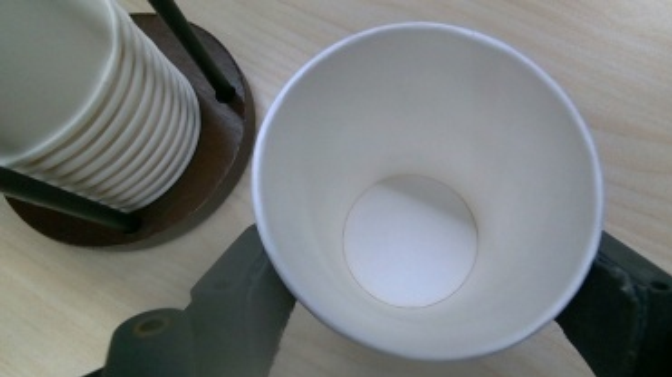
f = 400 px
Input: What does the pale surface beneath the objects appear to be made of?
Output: It appears to be made of wood or a wood-grain laminate.
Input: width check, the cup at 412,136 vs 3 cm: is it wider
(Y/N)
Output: Y
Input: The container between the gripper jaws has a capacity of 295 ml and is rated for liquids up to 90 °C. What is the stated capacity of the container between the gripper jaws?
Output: 295 ml
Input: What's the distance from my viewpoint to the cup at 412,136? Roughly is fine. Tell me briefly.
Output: Approximately 10 cm.
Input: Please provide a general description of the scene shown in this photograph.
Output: An empty white cup is positioned between the dark jaws of a gripper, seen from above. To the upper left, a stack of similar cups rests in a holder with a round brown base and dark green rods. Everything is set over a pale surface with a wood grain.
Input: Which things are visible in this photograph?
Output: White cups, a cup holder, gripper jaws, a tabletop
